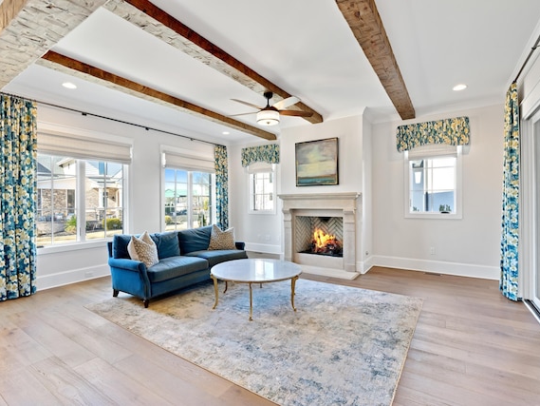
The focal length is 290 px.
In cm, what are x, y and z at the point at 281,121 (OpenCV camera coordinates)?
(22, -157, 554)

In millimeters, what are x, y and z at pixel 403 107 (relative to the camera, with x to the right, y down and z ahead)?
(2091, -1481, 4498)

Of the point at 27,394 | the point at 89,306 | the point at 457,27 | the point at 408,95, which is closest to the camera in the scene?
the point at 27,394

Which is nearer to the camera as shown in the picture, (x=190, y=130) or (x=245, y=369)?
(x=245, y=369)

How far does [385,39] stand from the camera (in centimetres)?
262

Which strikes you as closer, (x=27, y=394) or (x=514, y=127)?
(x=27, y=394)

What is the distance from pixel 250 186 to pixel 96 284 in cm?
386

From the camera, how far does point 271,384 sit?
2.03m

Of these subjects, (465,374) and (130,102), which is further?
(130,102)

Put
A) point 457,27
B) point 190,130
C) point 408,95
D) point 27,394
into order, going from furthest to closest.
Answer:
point 190,130, point 408,95, point 457,27, point 27,394

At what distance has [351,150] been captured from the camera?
199 inches

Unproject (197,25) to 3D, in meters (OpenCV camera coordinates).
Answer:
(-0.64, -1.57, 2.55)

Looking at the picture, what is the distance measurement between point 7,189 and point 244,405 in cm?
406

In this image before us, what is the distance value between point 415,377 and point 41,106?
18.0 ft

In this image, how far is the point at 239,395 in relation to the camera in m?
1.94

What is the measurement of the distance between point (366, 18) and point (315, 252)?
4.12m

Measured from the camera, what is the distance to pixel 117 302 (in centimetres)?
366

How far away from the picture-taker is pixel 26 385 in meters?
2.05

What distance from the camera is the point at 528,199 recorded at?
344cm

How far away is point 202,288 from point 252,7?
3478 millimetres

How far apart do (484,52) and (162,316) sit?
180 inches

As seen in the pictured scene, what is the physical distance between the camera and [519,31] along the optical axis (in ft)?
8.92

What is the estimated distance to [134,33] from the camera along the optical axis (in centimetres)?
269
